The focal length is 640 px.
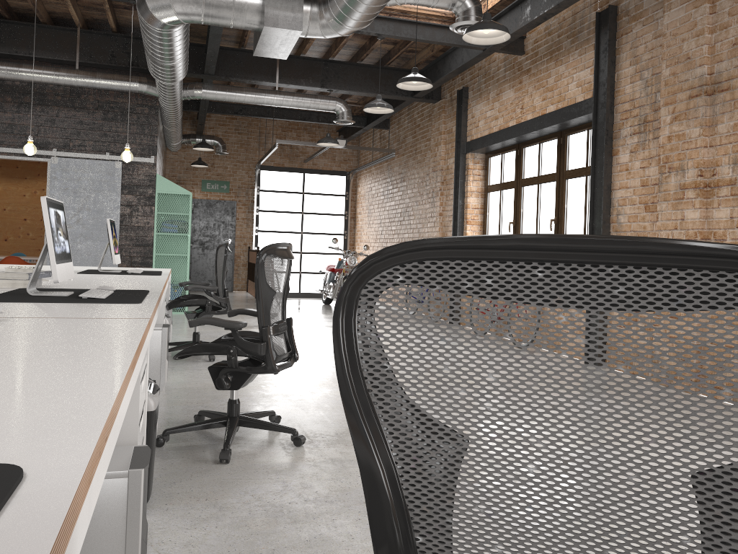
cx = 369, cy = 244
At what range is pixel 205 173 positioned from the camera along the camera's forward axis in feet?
48.0

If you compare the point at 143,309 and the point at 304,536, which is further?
the point at 143,309

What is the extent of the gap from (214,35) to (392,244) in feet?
20.0

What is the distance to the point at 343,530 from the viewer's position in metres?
2.41

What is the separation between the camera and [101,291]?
134 inches

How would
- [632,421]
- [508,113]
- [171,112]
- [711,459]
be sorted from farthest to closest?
[171,112], [508,113], [711,459], [632,421]

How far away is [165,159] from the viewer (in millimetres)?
13690

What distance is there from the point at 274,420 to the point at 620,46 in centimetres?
489

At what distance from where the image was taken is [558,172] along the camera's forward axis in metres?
7.61

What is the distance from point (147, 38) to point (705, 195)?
529 centimetres

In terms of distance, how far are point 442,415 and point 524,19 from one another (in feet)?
23.1

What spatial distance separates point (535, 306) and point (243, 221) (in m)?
14.5

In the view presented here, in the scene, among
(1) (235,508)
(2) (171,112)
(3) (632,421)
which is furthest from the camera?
(2) (171,112)

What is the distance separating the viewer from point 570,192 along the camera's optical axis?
7402 millimetres

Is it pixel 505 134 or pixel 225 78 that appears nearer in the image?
pixel 505 134

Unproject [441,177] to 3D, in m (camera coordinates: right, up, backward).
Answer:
(1.17, 1.08, -10.32)

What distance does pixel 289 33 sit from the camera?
18.1ft

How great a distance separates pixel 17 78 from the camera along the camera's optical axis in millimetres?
8488

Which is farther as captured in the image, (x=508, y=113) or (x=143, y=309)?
(x=508, y=113)

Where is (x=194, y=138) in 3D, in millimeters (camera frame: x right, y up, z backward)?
(-3651, 2232, -13388)

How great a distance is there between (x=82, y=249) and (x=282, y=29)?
215 inches

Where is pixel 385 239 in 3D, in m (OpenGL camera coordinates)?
(0.33, 0.11, -13.18)

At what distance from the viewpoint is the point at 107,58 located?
9127 millimetres
